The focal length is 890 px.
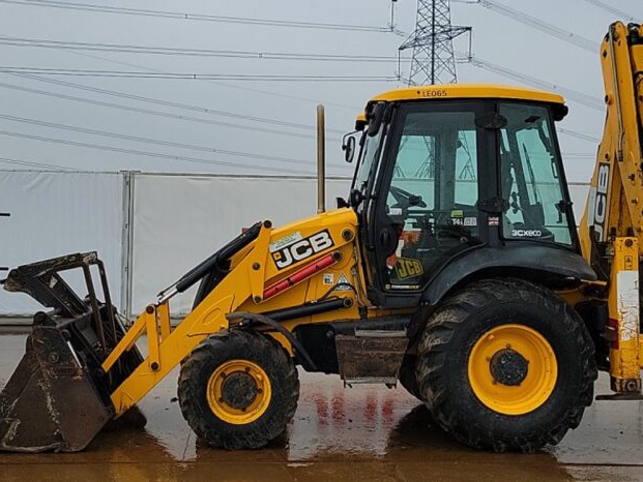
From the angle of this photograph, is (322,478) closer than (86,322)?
Yes

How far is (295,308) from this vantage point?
6589 mm

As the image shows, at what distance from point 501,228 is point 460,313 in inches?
30.5

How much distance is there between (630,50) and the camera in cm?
682

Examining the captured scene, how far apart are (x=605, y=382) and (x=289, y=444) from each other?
188 inches

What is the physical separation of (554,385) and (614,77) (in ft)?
7.87

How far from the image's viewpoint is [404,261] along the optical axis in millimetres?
6460

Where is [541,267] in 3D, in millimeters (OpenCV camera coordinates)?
(1525, 183, 6217)

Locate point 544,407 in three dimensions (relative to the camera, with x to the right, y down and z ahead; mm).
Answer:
(1540, 1149, 6190)

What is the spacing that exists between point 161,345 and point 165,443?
71 cm

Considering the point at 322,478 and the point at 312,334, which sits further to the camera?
the point at 312,334

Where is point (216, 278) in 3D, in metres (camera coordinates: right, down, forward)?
(-0.80, 0.29, 6.80)

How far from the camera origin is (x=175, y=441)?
6523mm

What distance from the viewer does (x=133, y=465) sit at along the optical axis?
5831mm

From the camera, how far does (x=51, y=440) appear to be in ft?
19.8

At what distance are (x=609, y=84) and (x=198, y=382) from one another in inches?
152

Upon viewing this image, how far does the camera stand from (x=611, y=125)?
7013 millimetres

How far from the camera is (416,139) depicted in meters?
6.49

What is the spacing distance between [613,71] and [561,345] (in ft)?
7.16

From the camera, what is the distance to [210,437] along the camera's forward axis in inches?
242
